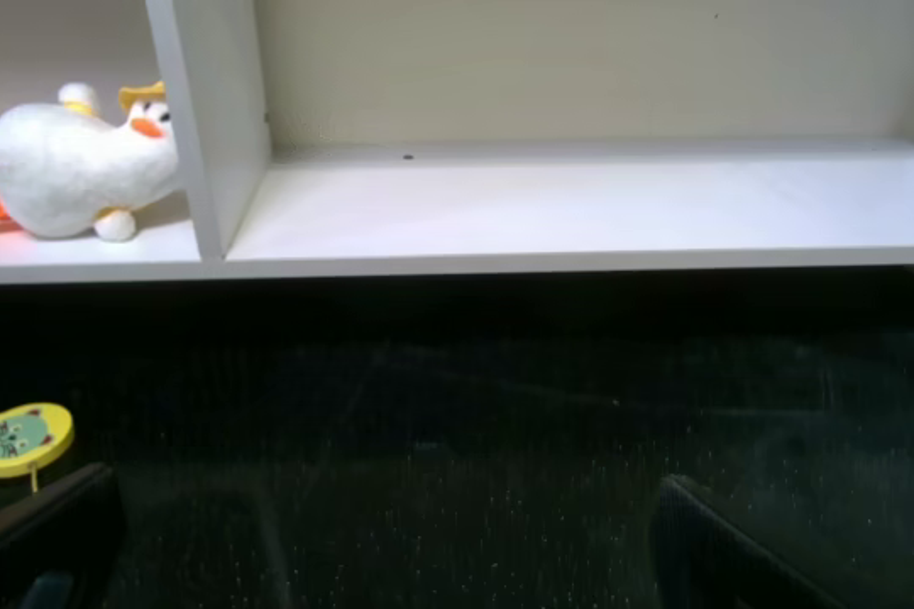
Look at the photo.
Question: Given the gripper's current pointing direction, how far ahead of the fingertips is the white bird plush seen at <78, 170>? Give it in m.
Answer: 0.235 m from the fingertips.

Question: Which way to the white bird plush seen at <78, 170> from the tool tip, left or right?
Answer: It's left for the white bird plush seen at <78, 170>.

